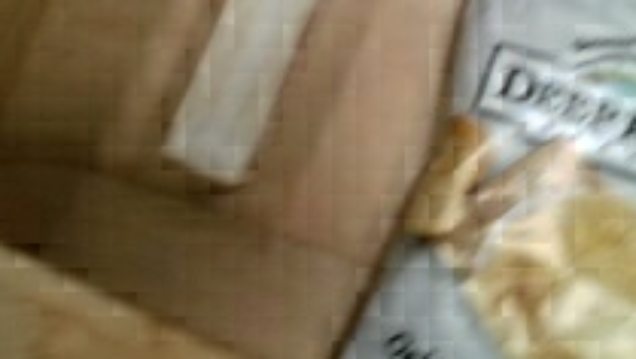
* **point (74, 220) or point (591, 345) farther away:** point (74, 220)
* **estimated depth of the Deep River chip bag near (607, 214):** 312 millimeters
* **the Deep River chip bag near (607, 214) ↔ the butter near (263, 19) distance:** 134 millimeters
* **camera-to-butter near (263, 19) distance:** 328 millimeters
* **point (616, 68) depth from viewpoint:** 318 millimeters
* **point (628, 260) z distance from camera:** 310 millimeters
